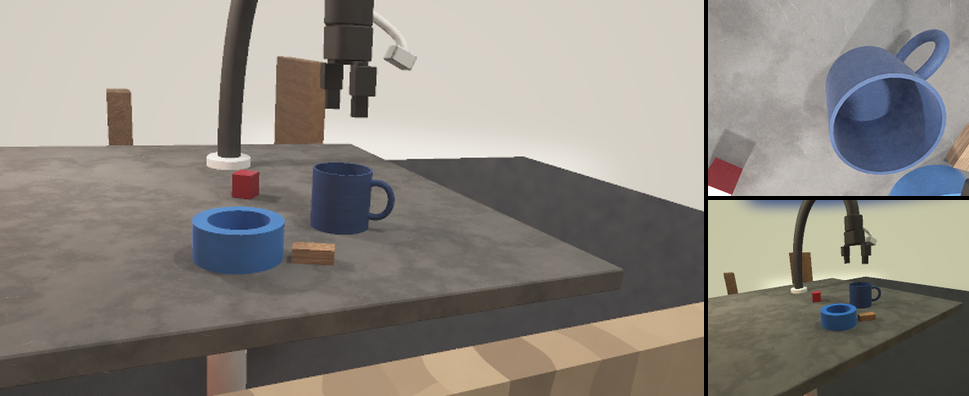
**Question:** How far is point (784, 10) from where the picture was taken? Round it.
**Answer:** roughly 22 cm

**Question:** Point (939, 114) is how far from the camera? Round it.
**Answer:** roughly 18 cm

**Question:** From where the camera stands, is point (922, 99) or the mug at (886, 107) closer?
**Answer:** point (922, 99)

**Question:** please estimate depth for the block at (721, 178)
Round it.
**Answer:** roughly 26 cm

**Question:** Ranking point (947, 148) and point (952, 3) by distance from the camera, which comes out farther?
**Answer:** point (947, 148)

